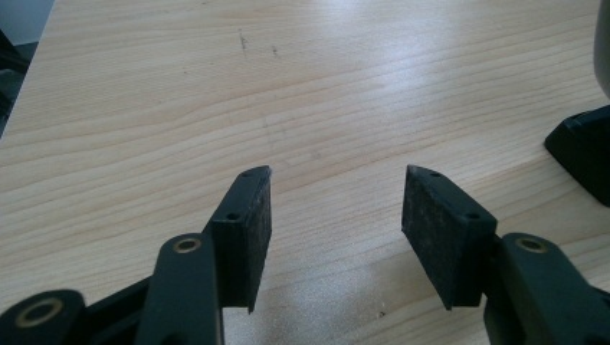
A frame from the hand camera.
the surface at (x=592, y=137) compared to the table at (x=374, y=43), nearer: the surface at (x=592, y=137)
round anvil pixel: not in the image
